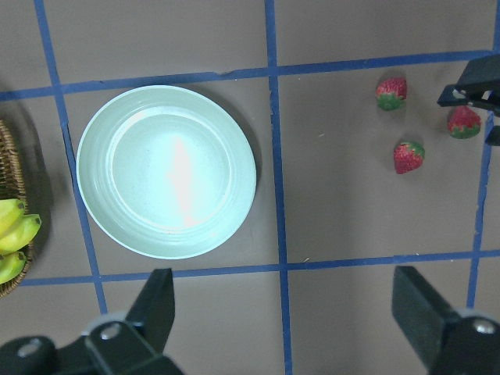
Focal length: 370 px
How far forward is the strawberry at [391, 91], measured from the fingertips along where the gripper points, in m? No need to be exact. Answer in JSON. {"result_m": 0.24}
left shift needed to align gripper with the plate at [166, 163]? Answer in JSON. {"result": true}
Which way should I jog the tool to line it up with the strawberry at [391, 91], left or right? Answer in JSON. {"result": "right"}
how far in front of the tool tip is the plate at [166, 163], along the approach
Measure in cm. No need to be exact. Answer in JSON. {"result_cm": 26}
